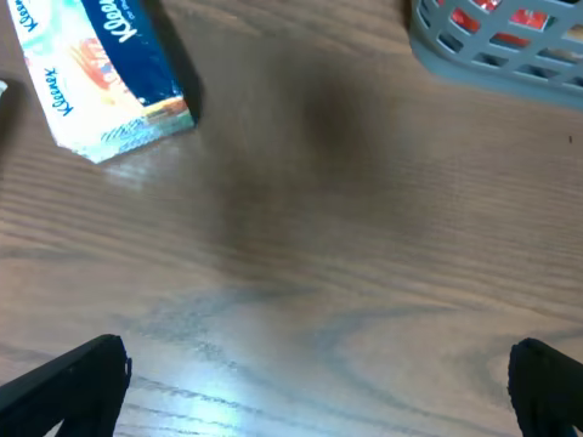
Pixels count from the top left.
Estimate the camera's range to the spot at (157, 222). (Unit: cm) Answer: 27.2 cm
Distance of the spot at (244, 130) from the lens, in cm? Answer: 28.7 cm
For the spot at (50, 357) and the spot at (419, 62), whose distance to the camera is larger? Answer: The spot at (419, 62)
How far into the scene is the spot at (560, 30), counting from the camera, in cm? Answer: 20.4 cm
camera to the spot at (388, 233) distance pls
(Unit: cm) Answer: 28.0 cm
